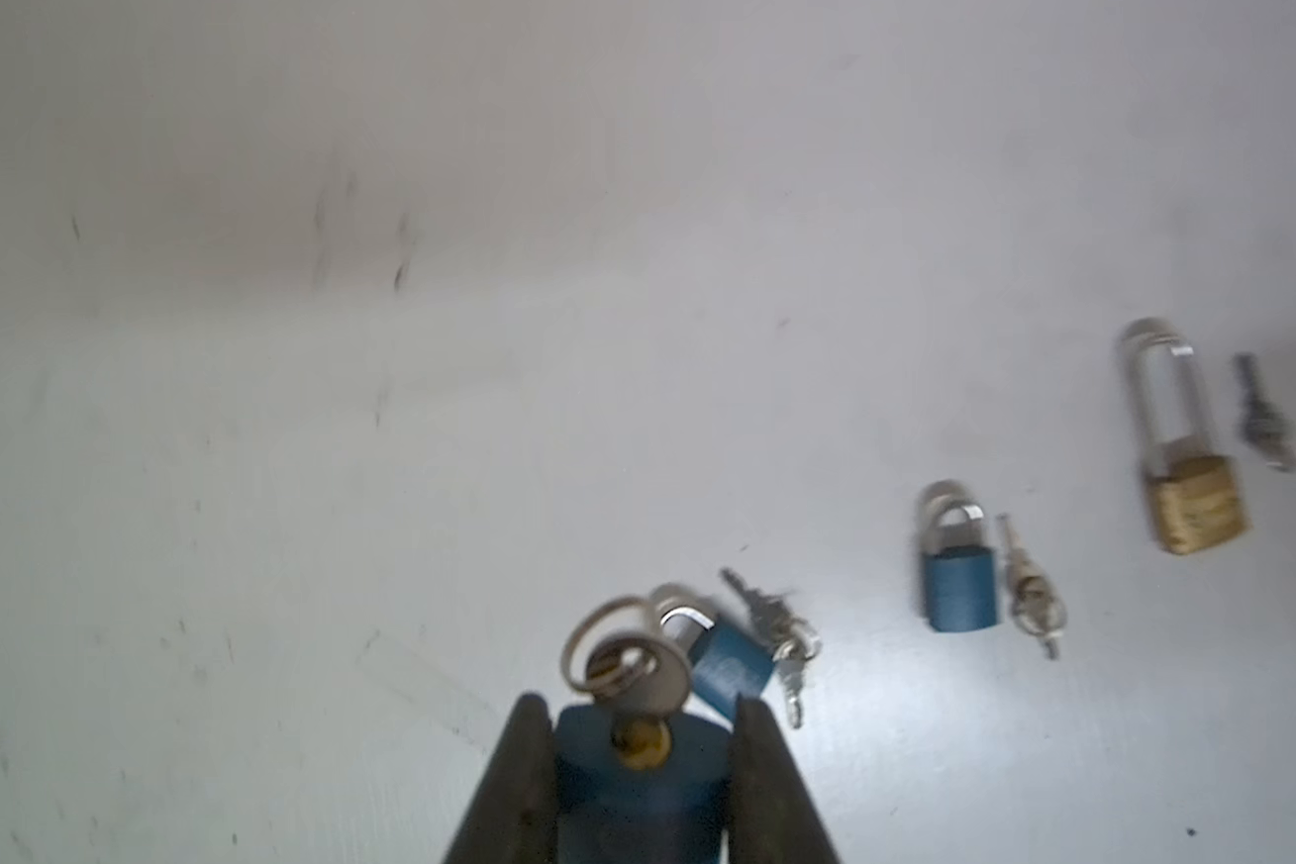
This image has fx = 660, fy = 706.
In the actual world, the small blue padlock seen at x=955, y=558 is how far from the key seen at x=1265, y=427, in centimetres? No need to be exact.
I get 13cm.
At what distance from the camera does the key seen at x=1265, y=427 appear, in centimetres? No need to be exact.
Depth: 24cm.
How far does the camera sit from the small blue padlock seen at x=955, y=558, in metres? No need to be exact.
About 0.22m from the camera.
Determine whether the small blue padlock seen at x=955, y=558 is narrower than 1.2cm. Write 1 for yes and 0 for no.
0
